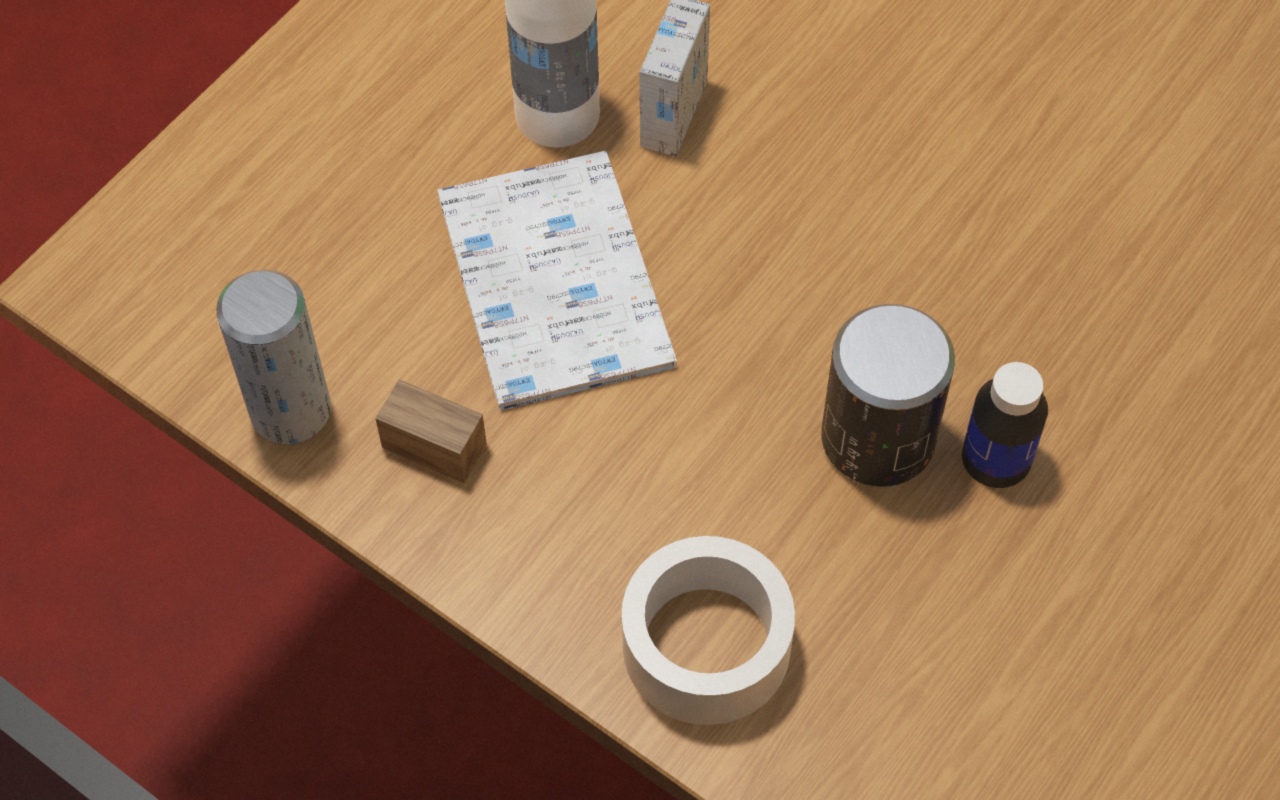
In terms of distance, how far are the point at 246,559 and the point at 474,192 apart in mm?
759

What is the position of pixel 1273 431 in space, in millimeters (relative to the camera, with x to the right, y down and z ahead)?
(410, 20, 1428)

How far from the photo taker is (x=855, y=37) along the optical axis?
1588 mm

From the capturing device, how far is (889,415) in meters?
1.323

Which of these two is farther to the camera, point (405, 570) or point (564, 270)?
point (564, 270)

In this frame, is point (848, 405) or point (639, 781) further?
point (639, 781)

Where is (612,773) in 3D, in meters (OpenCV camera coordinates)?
(-0.025, 0.346, 2.045)

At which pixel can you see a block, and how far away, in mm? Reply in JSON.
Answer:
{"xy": [431, 430], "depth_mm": 1386}

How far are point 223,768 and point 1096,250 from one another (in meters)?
0.993

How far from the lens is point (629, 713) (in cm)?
133.5

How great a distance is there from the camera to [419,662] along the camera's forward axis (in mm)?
2100

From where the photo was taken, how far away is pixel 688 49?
1.475 meters

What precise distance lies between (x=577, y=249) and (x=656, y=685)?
0.331m

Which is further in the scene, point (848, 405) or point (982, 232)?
point (982, 232)

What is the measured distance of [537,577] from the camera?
137.9cm

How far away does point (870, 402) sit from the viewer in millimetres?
1318

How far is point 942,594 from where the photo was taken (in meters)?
1.372

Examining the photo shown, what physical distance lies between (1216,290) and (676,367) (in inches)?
14.48
